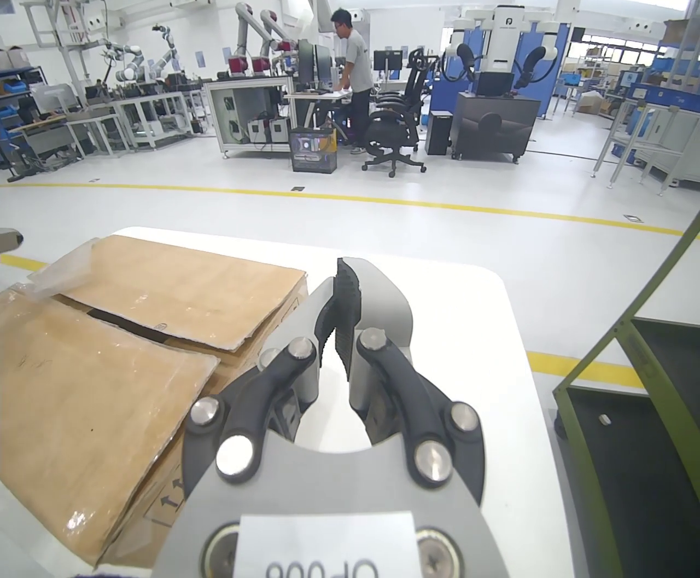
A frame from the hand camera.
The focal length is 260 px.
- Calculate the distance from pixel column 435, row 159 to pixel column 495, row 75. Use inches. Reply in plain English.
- The straight-line distance between pixel column 435, row 159 and pixel column 495, row 75 is 41.0 inches.
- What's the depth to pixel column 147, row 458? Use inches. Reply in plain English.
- The distance from the camera to pixel column 147, row 458 comes out to 5.7 inches.
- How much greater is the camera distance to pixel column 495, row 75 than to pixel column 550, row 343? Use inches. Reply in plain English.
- Depth-wise, pixel column 495, row 75 exceeds pixel column 550, row 343 by 61.6 inches.
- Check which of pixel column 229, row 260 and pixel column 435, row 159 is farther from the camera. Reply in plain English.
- Between pixel column 229, row 260 and pixel column 435, row 159, the one lying at greater depth is pixel column 435, row 159.
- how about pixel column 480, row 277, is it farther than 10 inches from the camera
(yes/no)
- Yes.
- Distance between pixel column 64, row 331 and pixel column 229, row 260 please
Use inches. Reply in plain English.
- A straight line from pixel column 64, row 331 to pixel column 229, row 260 would be 6.3 inches long.
